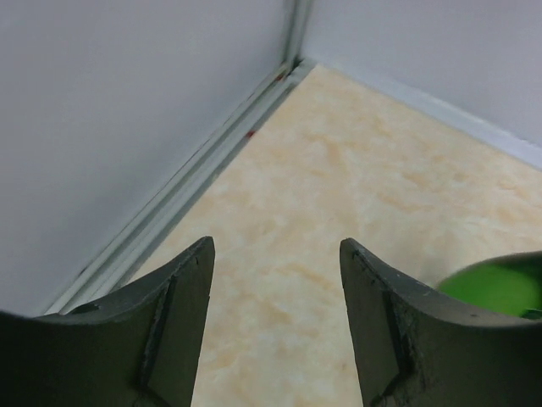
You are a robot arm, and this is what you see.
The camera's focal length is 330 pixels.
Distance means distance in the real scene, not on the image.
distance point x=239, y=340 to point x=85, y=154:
20.9 centimeters
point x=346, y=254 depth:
13.4 centimeters
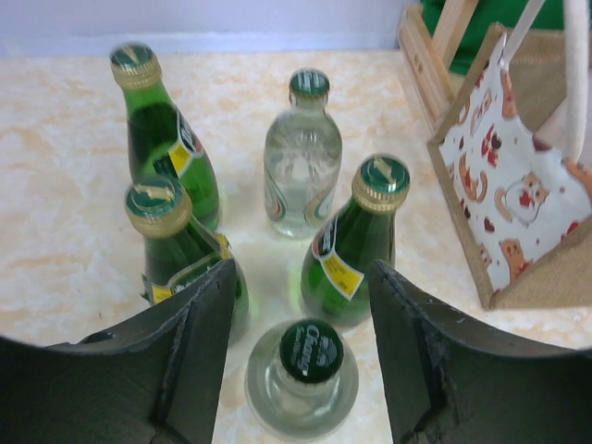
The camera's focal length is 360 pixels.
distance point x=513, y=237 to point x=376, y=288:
23.1 centimeters
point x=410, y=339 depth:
9.2 centimeters
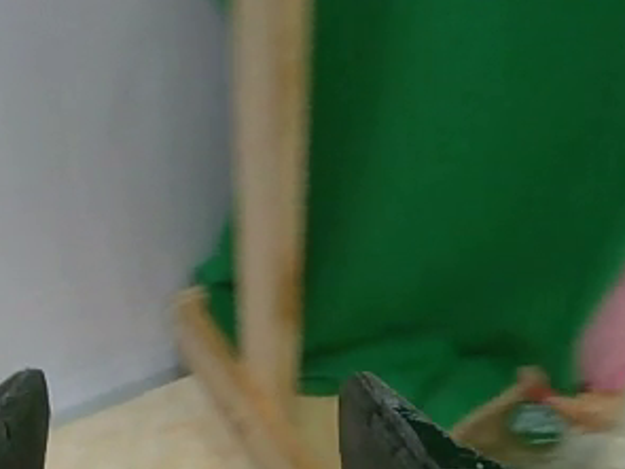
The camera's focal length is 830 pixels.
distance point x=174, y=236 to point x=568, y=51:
30.2 centimeters
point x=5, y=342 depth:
56.6 centimeters
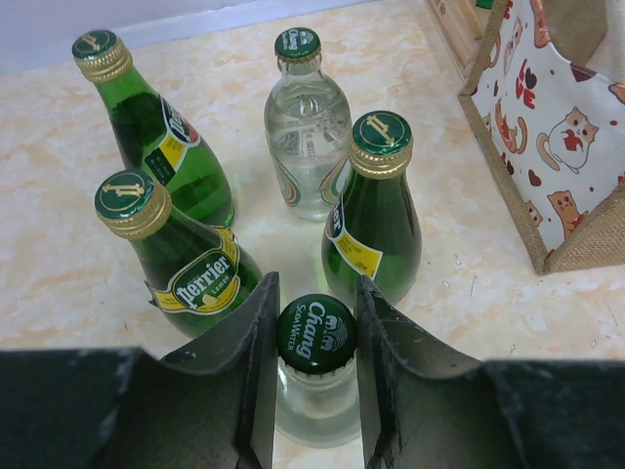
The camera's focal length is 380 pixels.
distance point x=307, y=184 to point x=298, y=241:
7.0 centimeters
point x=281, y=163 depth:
28.6 centimeters
